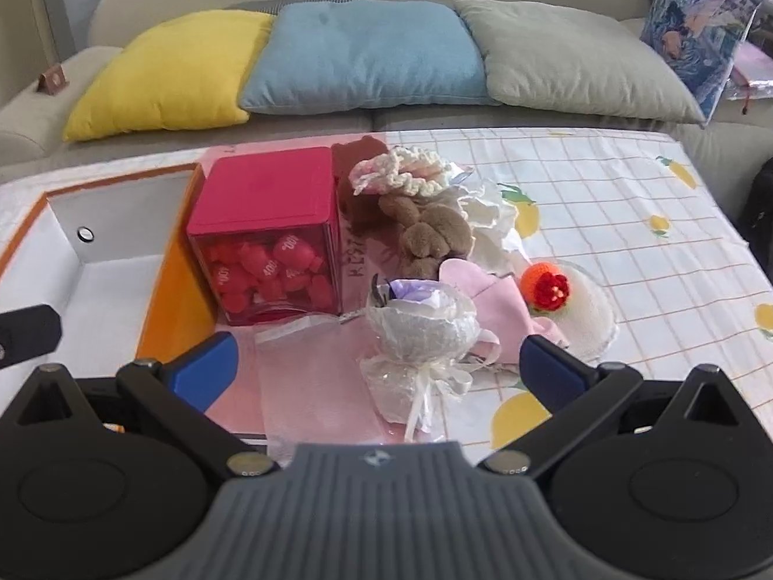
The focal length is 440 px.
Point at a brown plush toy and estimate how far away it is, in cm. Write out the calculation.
Pixel: (437, 233)
Opposite edges: (399, 241), (466, 221)
Size in pixels = √((466 − 399)² + (241 − 221)²) = 70 px
Actual size ≈ 5.5 cm
Distance from the camera = focal length × actual size ÷ size in pixels = 440 × 5.5 ÷ 70 = 34.6 cm
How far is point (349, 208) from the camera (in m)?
0.482
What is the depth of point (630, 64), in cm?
66.5
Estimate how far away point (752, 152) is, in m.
0.731
